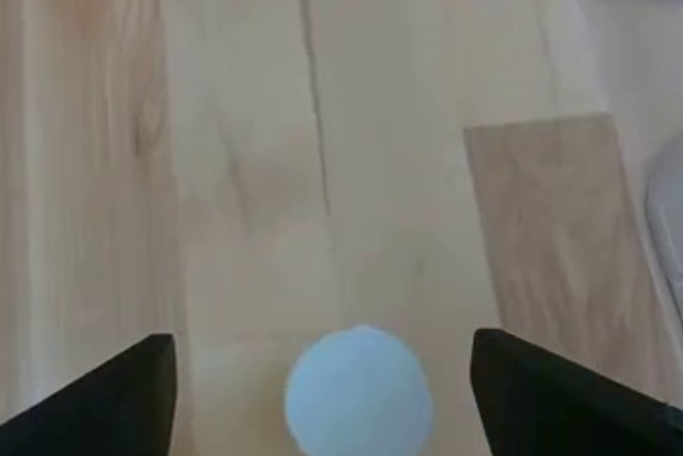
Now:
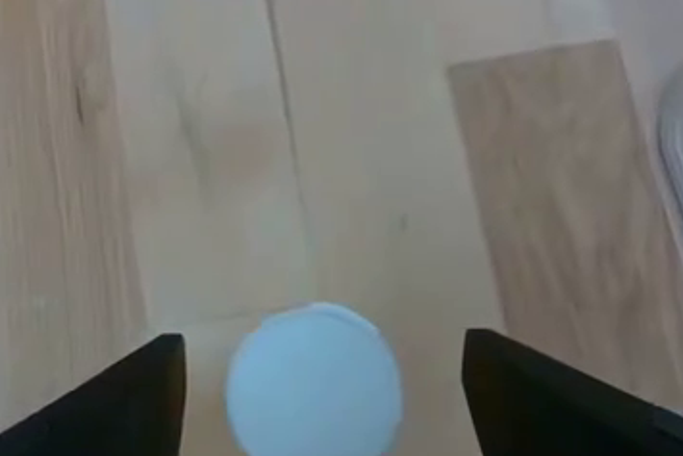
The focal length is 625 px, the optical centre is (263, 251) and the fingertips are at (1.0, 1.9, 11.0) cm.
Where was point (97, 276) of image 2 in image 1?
[146, 292]
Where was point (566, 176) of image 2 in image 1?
[563, 230]
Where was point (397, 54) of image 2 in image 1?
[419, 116]
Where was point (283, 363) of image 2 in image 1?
[336, 372]
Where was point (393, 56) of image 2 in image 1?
[415, 118]
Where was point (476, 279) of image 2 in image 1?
[483, 313]
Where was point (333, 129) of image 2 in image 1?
[362, 179]
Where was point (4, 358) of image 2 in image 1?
[60, 365]
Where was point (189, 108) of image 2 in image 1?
[237, 154]
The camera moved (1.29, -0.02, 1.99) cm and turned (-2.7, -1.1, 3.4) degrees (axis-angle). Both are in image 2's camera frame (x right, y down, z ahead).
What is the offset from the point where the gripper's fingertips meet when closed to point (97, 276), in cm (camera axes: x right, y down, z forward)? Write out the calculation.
In image 1: (146, 292)
Lens distortion: small
Corrected for the turn = (146, 292) rotated by (2.7, 1.1, -3.4) degrees = (160, 269)
Shift in x = 160 − 97 = 63 px
Pixels from centre = 160 − 263 = -103 px
Depth = (focal length × move right − pixels from centre × move ahead) ÷ shift = (625 × 1.29 − (-103) × 1.99) ÷ 63 = (806.25 − (-204.97)) ÷ 63 = 1011.22 ÷ 63 = 16.1 cm
Right of the camera = (x − centre x) × depth ÷ focal length = (97 − 263) × 16.1 ÷ 625 = -4.3 cm
Down from the camera = (y − centre y) × depth ÷ focal length = (276 − 251) × 16.1 ÷ 625 = 0.6 cm
Offset = (right, down, depth) − fingertips = (-4.3, 0.6, 16.1) − (1.0, 1.9, 11.0) = (-5.3, -1.3, 5.1) cm
Would the fingertips close on that exact spot? no
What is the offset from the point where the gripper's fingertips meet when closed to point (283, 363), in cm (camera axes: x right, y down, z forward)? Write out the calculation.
In image 1: (336, 372)
Lens distortion: small
Corrected for the turn = (336, 372) rotated by (2.7, 1.1, -3.4) degrees = (354, 337)
Shift in x = 354 − 283 = 71 px
Pixels from centre = 354 − 263 = 91 px
Depth = (focal length × move right − pixels from centre × move ahead) ÷ shift = (625 × 1.29 − 91 × 1.99) ÷ 71 = (806.25 − 181.09) ÷ 71 = 625.16 ÷ 71 = 8.8 cm
Right of the camera = (x − centre x) × depth ÷ focal length = (283 − 263) × 8.8 ÷ 625 = 0.3 cm
Down from the camera = (y − centre y) × depth ÷ focal length = (363 − 251) × 8.8 ÷ 625 = 1.6 cm
Offset = (right, down, depth) − fingertips = (0.3, 1.6, 8.8) − (1.0, 1.9, 11.0) = (-0.7, -0.3, -2.2) cm
Would the fingertips close on that exact spot? maybe
